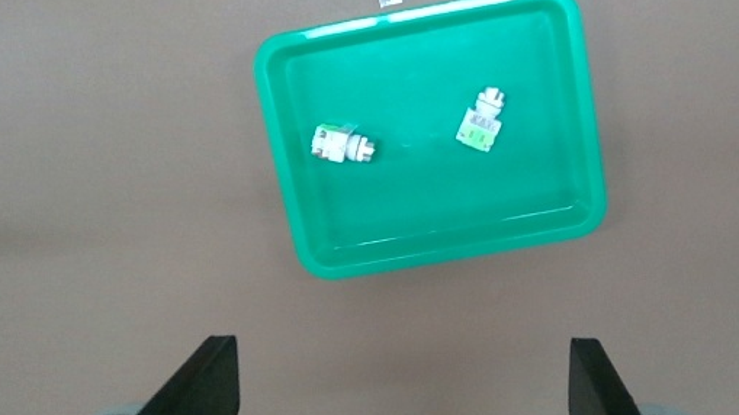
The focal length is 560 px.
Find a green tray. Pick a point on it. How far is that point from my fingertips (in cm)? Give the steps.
Where the fingertips would meet: pixel (406, 351), depth ≈ 16.4 cm
Green tray: pixel (399, 74), depth ≈ 59.7 cm
Forward = object depth − fingertip depth = 59.7 − 16.4 = 43.3 cm
Right of the fingertips ≈ -3.4 cm
Down from the fingertips ≈ -13.0 cm
Total distance = √(forward² + right² + down²) = √(43.3² + (-3.4)² + (-13.0)²) = 45.3 cm
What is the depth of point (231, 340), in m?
0.152
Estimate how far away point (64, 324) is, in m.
0.662
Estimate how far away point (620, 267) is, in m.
0.642
